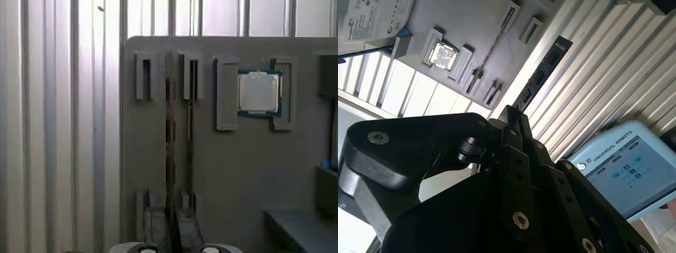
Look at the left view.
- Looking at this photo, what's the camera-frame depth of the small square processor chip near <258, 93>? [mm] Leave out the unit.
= 343
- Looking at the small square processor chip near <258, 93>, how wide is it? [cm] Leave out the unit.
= 3.1
